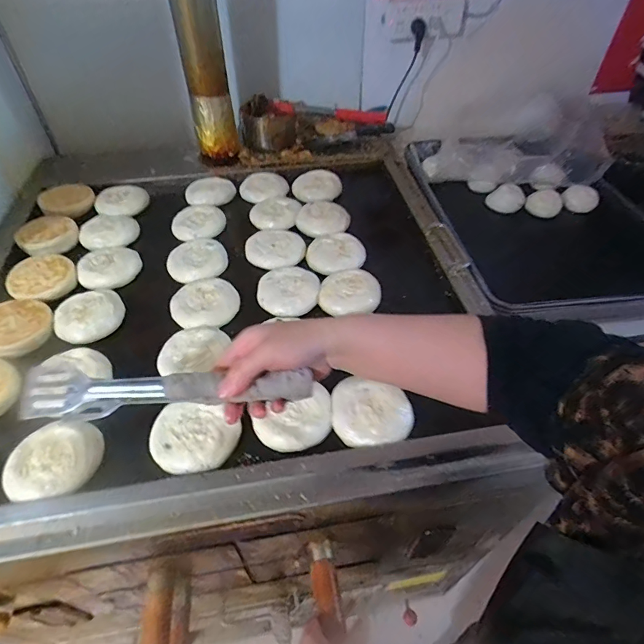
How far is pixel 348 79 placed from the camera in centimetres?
124.6

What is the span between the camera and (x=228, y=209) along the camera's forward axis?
3.066ft

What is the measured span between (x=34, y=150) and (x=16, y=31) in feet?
0.799

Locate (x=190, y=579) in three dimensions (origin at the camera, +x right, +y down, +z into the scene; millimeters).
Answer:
(-182, 358, 587)

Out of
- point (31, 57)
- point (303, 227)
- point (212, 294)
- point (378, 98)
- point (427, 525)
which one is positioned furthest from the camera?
point (378, 98)

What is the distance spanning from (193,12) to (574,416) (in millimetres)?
933

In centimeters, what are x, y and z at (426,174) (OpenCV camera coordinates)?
(25.7, -36.3, 104.3)

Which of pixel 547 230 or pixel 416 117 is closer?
pixel 547 230

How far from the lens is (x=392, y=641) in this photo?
45.02 inches

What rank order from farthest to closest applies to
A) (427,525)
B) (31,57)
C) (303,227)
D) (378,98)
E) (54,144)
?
(378,98), (54,144), (31,57), (303,227), (427,525)

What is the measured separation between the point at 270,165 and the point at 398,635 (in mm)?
1265

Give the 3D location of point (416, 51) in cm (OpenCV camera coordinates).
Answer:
(25.2, -71.8, 112.2)

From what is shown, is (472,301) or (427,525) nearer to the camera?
(427,525)

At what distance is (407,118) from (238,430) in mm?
1108

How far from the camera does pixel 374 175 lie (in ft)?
3.133

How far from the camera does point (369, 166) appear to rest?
0.970 m

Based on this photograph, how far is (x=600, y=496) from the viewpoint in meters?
0.260

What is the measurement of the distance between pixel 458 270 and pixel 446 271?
0.066ft

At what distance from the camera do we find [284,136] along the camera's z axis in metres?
1.045

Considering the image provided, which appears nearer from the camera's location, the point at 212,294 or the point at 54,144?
the point at 212,294

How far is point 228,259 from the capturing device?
2.476 ft

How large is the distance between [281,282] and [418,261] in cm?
25.0

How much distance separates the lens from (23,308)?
64.4cm
